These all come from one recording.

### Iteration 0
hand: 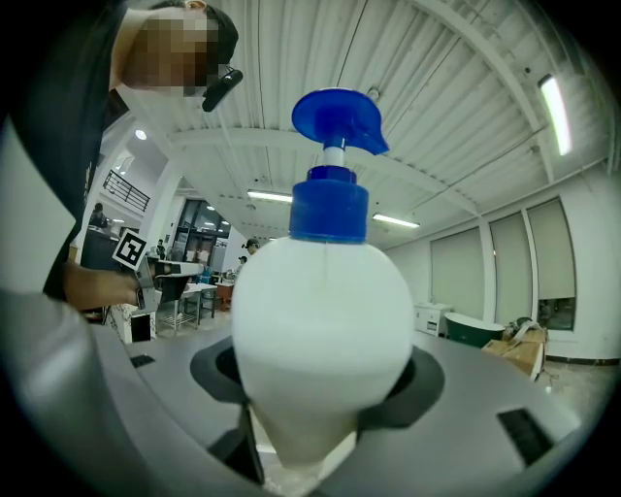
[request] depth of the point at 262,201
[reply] Approximately 3.26 m.
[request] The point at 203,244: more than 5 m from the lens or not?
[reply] yes

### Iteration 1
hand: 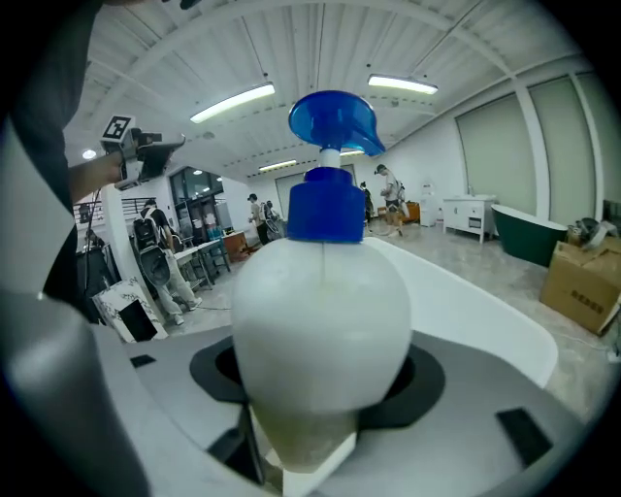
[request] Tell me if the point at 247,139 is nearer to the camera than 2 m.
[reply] no
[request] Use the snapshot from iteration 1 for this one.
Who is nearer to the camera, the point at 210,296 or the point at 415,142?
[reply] The point at 210,296 is nearer.
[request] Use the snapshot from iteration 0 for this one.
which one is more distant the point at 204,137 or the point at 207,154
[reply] Looks like the point at 207,154.
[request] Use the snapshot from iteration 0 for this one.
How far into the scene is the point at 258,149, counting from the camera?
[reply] 1.77 m, roughly.
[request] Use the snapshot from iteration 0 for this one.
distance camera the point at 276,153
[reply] About 1.85 m.
